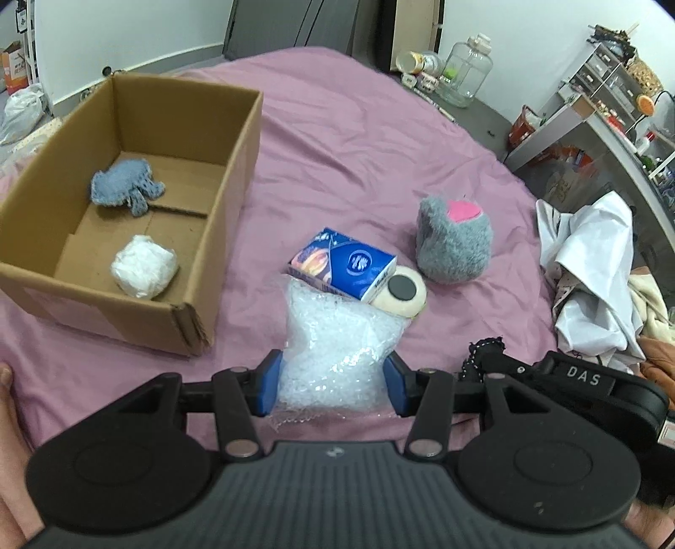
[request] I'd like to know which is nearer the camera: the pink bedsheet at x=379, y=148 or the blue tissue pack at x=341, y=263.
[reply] The blue tissue pack
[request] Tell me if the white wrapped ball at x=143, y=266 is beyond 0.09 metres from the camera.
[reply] Yes
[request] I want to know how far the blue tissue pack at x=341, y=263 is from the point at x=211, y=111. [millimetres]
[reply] Around 175 millimetres
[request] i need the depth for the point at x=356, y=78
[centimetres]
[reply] Around 47.3 centimetres
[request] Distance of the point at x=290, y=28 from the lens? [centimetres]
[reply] Around 100.2 centimetres
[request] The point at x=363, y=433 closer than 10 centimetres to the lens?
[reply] No
